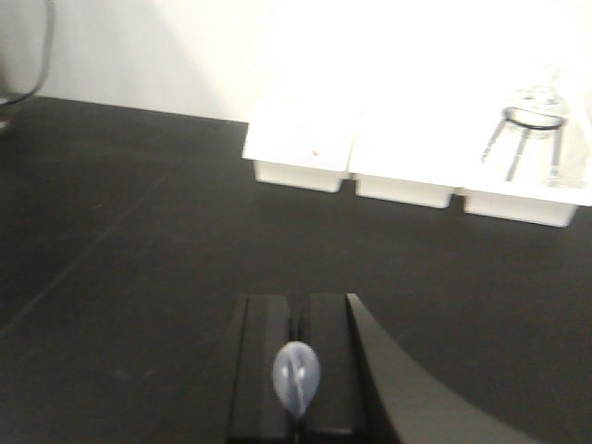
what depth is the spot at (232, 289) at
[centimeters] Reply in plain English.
The spot at (232, 289) has a depth from the camera of 52.8 cm.

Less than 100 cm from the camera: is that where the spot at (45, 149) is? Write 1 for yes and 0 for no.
1

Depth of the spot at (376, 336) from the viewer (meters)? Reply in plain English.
The distance between the lens and the spot at (376, 336) is 0.097 m.

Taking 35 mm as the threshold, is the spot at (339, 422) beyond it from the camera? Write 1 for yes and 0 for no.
1

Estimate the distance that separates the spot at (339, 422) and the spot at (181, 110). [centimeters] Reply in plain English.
The 3D distance between the spot at (339, 422) and the spot at (181, 110) comes to 92.5 cm.

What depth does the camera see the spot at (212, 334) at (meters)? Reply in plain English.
From the viewpoint of this photo, the spot at (212, 334) is 0.474 m away.

